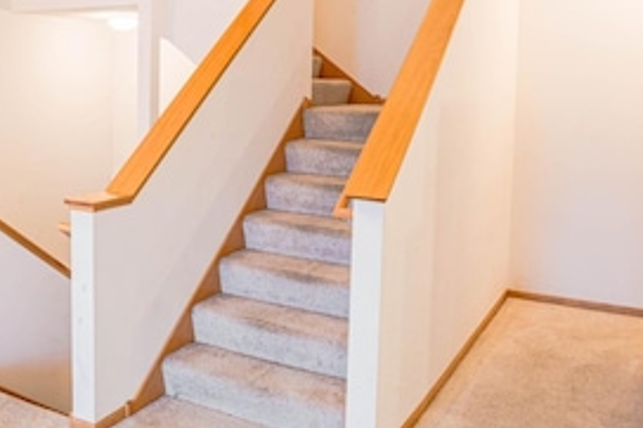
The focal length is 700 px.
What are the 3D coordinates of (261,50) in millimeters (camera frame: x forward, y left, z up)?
(3691, 331, 883)

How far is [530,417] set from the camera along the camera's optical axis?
3.35m

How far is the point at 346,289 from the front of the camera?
328cm

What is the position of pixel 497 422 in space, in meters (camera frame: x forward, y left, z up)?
(3.28, -0.72, -0.86)

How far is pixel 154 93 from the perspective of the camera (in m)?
4.81

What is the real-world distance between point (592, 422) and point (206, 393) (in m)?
1.65

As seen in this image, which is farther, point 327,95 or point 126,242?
point 327,95

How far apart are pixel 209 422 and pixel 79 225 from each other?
1.01 m

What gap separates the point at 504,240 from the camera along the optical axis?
185 inches

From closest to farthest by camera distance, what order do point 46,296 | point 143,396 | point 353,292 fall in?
point 353,292, point 143,396, point 46,296

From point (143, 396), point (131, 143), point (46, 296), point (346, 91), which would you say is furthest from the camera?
point (131, 143)

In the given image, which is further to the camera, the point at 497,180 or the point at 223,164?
the point at 497,180

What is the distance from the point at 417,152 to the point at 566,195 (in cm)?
225

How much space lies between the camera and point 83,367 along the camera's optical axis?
283cm

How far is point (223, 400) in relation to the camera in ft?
10.3

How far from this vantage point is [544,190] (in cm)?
481

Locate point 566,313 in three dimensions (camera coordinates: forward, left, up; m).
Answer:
(4.75, -1.47, -0.58)

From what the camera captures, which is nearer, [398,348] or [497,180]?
[398,348]

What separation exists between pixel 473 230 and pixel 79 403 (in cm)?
215

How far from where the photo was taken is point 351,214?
2.62 metres

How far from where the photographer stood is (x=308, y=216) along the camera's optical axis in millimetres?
3808

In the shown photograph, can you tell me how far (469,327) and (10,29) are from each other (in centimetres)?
387

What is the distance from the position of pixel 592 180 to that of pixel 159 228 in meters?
2.87
